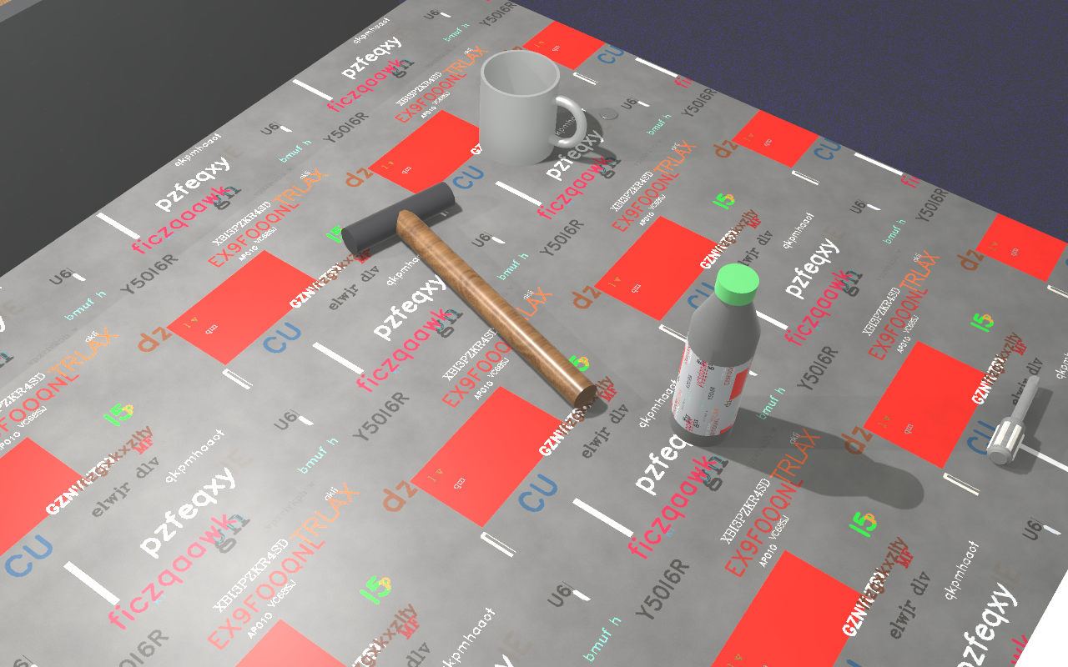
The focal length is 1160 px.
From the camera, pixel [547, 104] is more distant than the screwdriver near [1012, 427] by 17.4 centimeters.
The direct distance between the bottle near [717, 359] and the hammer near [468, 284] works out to 25.5 centimeters.
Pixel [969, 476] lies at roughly 93.8 centimeters from the camera.
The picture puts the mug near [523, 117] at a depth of 111.8 centimeters.
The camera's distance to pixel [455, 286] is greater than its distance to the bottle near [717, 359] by 16.3 centimeters.
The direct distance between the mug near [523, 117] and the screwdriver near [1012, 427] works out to 51.9 centimeters.
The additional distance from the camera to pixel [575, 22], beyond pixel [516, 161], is 137.3 centimeters.
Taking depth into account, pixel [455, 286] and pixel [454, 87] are 31.2 centimeters apart.
